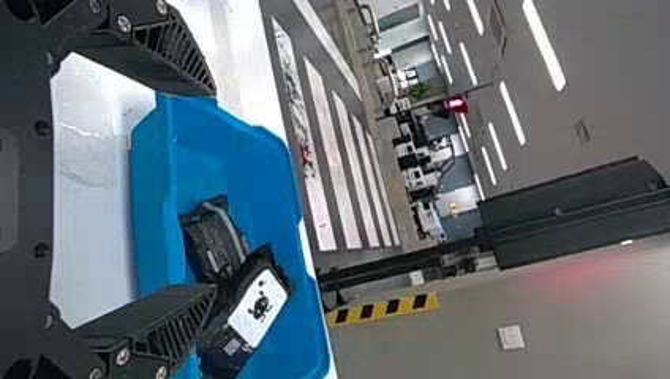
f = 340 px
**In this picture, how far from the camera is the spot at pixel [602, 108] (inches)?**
That's 130.4 in.

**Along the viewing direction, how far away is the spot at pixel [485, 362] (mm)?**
Its depth is about 2100 mm.

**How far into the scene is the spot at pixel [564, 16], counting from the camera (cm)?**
349.1 cm, roughly.

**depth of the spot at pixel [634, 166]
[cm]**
Depth: 147.1 cm.

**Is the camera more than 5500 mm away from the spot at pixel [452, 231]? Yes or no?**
yes

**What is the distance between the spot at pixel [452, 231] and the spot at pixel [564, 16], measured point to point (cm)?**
Estimated: 756.2 cm.

